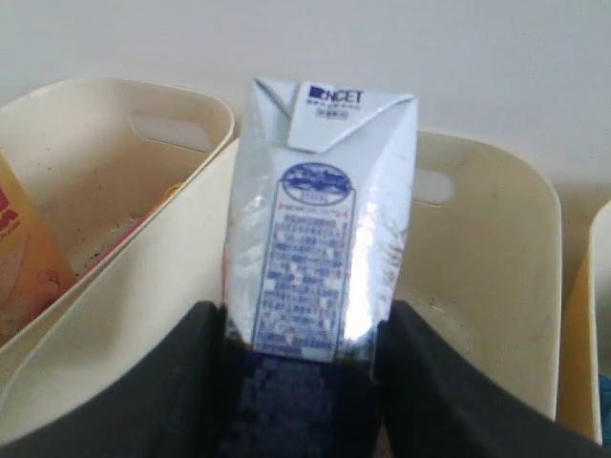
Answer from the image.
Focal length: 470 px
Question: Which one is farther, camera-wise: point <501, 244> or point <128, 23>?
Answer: point <128, 23>

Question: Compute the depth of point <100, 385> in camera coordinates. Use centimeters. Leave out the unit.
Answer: 21.0

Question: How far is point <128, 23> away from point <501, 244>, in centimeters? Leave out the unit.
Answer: 28.7

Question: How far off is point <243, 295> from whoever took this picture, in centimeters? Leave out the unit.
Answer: 9.5

